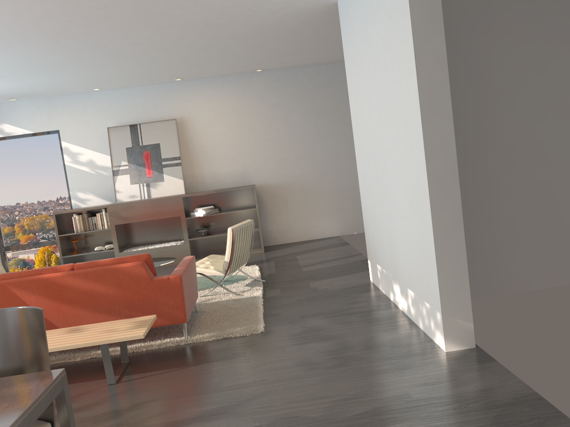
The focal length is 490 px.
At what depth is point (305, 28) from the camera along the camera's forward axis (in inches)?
249

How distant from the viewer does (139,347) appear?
4.37 metres

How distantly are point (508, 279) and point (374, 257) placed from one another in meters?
1.36

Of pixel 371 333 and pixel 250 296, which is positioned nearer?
pixel 371 333

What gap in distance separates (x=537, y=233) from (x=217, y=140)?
5808mm

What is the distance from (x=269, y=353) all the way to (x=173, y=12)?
3525mm

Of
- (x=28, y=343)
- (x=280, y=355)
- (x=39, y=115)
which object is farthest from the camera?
(x=39, y=115)

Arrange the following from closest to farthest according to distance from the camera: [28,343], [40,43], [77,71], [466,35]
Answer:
[28,343], [466,35], [40,43], [77,71]

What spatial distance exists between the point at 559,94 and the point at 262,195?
18.0ft

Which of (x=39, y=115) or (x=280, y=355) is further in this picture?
(x=39, y=115)

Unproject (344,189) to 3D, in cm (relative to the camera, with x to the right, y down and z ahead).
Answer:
(111, -36, 913)

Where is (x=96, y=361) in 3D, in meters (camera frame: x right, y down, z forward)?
(-1.61, 1.30, 4.22)

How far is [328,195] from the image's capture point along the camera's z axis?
9118 millimetres

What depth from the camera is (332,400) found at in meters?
3.00

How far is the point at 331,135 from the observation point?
9.03 metres

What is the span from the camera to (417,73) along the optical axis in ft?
10.8

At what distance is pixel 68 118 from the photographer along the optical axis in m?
8.71

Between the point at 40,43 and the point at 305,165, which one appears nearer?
the point at 40,43

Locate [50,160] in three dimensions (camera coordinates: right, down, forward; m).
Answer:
(-4.18, -0.87, 8.82)

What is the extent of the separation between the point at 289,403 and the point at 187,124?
666 cm

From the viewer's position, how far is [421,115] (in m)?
3.33

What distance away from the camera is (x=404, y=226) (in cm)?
405

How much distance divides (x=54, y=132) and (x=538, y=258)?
7888mm
